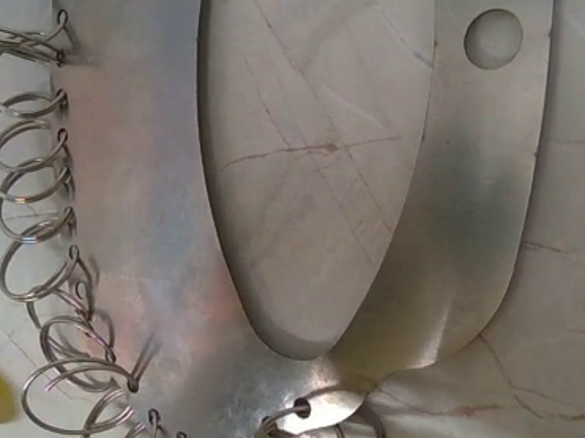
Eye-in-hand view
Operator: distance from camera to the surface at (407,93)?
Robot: 10.9cm.
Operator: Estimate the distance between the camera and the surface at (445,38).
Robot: 10.5cm.
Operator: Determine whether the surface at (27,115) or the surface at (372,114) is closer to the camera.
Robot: The surface at (372,114).
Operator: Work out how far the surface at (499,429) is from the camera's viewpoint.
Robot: 10.1cm.
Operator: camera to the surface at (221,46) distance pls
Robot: 13.3cm.
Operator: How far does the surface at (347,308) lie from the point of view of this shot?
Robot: 11.8cm.
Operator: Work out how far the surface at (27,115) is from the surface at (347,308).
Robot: 10.9cm.
